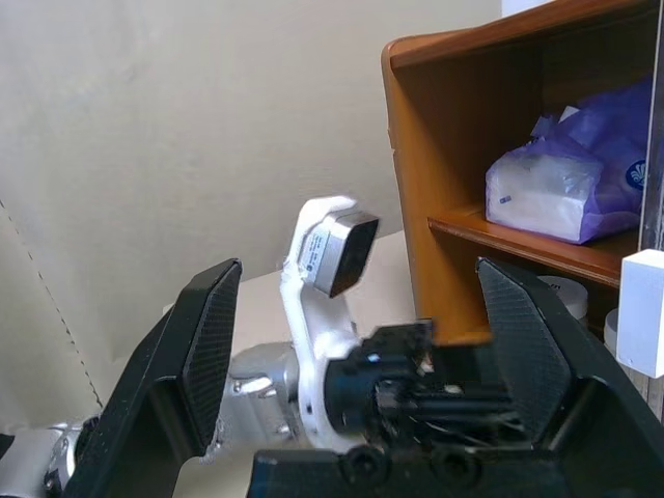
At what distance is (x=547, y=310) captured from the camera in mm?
81

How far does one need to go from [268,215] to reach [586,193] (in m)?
0.682

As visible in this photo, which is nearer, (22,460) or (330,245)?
(330,245)

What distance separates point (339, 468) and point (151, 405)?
0.106ft

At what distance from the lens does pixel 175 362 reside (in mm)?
71

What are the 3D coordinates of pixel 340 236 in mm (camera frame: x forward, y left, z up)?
(182, -6, 6)

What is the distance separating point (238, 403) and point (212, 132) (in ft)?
2.187

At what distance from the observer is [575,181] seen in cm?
25.1

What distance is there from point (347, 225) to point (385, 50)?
19.2 cm

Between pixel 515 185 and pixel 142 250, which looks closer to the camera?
pixel 515 185

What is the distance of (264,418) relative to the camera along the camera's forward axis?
8.88 inches

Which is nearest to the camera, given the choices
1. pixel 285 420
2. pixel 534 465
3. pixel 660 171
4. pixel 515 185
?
pixel 534 465

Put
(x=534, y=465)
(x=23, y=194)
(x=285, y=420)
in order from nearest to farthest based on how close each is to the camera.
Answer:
(x=534, y=465) → (x=285, y=420) → (x=23, y=194)

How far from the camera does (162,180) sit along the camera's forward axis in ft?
2.574

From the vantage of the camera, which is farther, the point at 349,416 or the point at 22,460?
the point at 22,460

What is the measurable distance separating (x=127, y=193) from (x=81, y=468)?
805mm

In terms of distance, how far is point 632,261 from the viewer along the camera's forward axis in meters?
0.182

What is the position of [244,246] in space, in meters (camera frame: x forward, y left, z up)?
(0.868, 0.175, 0.004)

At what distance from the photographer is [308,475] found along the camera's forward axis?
62mm

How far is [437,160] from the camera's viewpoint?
0.343 meters

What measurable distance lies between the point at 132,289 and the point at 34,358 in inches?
8.55

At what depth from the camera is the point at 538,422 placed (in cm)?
7.7

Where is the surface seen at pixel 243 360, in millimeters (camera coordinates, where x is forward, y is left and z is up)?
(242, 50, -67)
